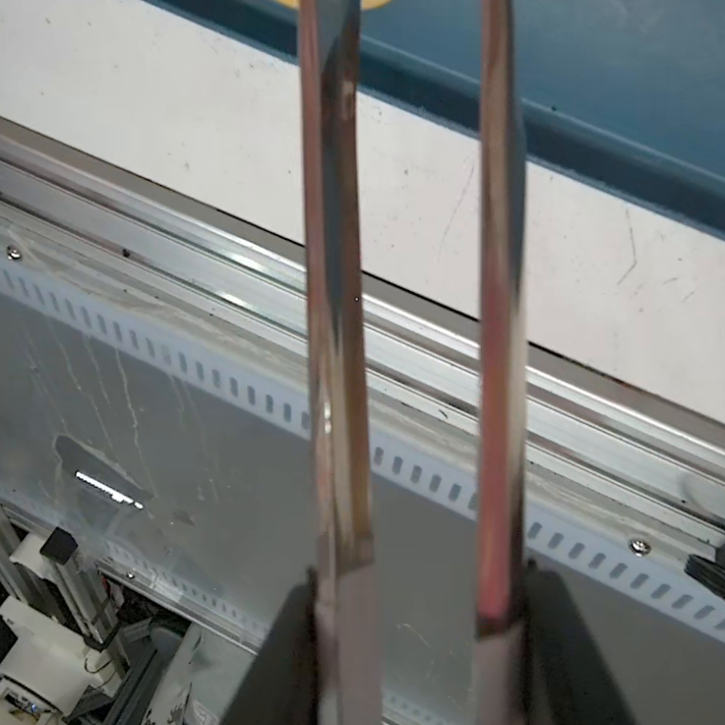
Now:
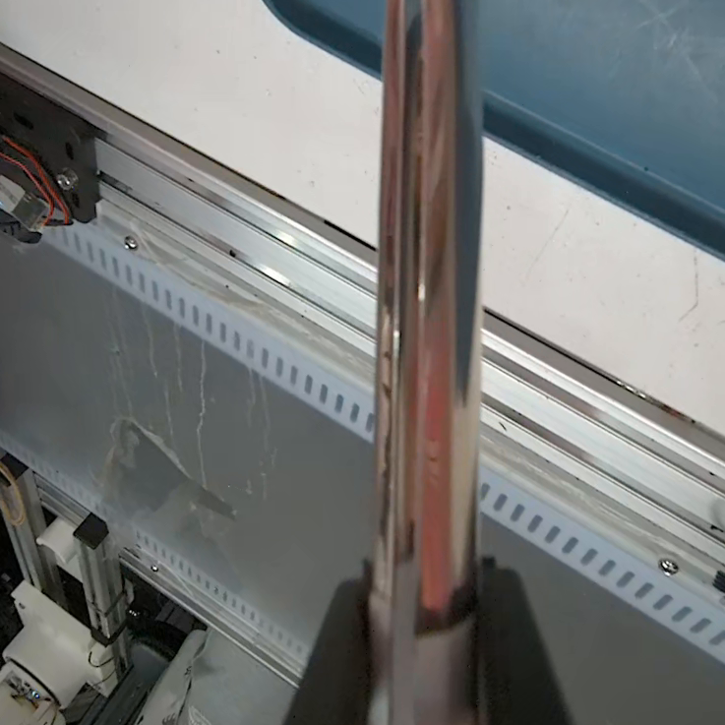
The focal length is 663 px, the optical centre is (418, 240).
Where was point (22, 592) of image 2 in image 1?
[9, 608]
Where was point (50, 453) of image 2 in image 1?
[2, 474]
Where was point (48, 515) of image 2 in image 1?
[20, 532]
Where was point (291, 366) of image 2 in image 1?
[212, 369]
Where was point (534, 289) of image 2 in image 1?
[452, 263]
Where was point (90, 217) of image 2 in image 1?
out of view
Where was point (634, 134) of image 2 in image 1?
[533, 66]
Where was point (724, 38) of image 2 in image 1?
out of view
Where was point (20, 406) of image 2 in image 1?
out of view
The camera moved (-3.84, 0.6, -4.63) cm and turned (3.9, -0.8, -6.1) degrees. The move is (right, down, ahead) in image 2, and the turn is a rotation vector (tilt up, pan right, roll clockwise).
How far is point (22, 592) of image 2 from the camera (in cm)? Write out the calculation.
In image 1: (9, 608)
Lens distortion: small, but non-square pixels can throw off triangulation
Estimated depth: about 87.8 cm
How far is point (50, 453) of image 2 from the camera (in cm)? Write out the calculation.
In image 1: (2, 474)
Lens distortion: small, but non-square pixels can throw off triangulation
Estimated depth: about 66.8 cm
